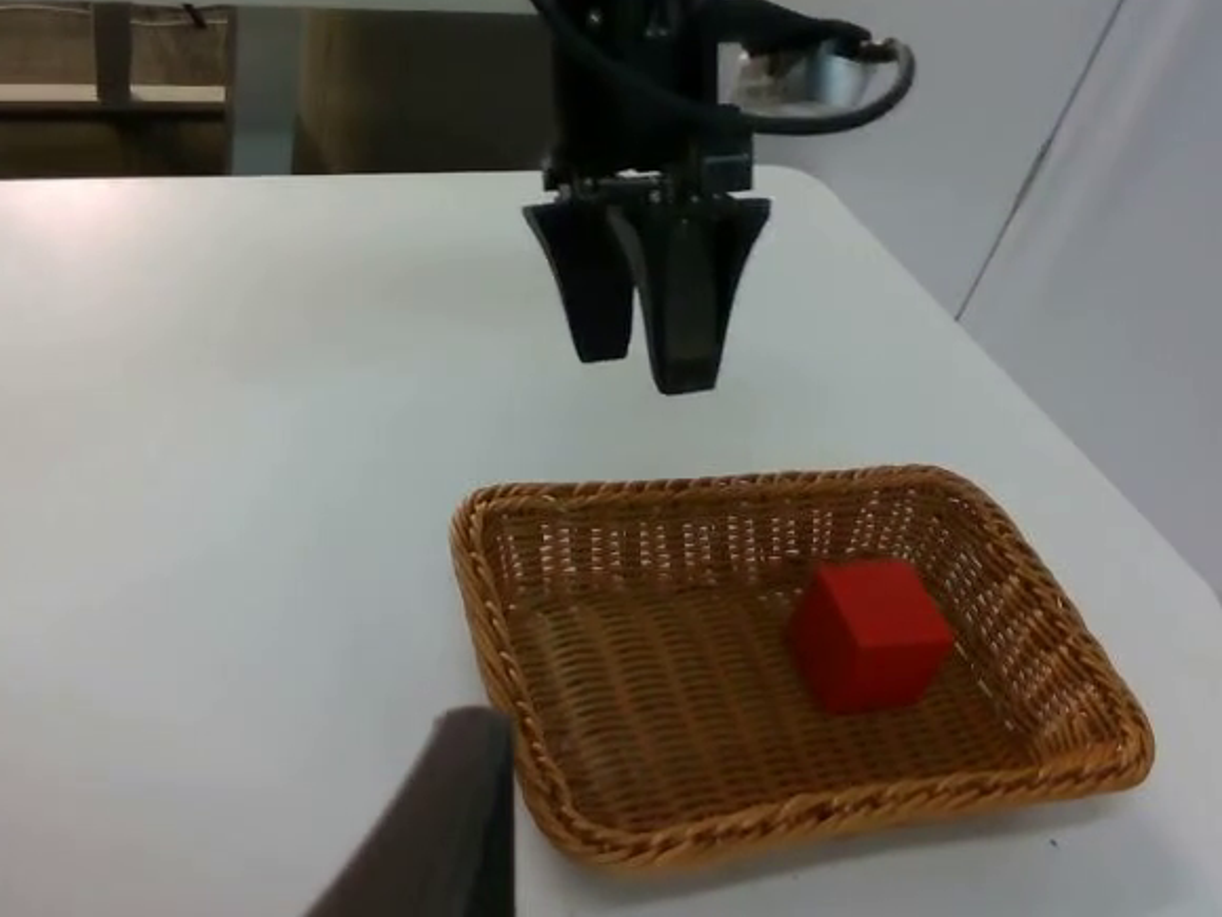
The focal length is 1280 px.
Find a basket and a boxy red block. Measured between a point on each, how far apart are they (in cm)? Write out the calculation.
Basket: at (628, 606), depth ~ 63.3 cm
Boxy red block: at (869, 633), depth ~ 57.9 cm
Difference across the image ~ 10.4 cm
Depth difference = 63.3 - 57.9 = 5.4 cm
Distance = sqrt(difference across the image**2 + depth difference**2) = sqrt(10.4**2 + 5.4**2) = 11.7 cm
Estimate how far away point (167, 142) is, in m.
2.359
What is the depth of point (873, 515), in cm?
67.3
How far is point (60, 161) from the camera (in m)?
2.236
